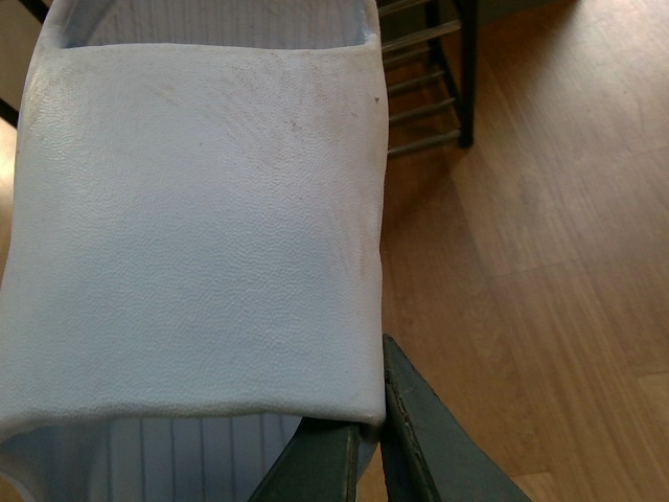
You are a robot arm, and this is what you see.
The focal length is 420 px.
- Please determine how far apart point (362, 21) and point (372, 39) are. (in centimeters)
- 0.9 cm.
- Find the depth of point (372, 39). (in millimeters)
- 101 mm.
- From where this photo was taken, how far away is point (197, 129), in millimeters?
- 81 mm.
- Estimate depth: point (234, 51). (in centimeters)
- 8.9 cm.
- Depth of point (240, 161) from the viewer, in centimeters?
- 7.9 cm.
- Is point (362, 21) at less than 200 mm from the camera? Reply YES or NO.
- YES.
